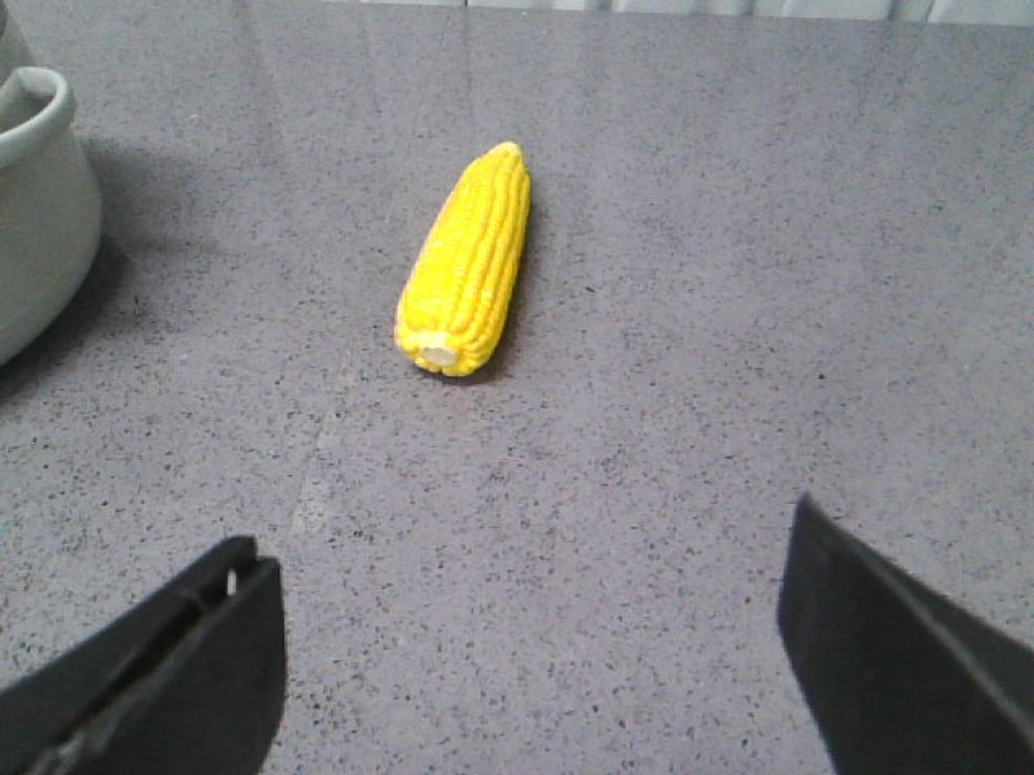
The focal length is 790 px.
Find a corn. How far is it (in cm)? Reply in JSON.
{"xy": [449, 318], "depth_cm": 36.0}
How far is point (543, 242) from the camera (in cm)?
46.5
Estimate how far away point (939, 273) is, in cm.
44.6
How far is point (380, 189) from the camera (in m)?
0.50
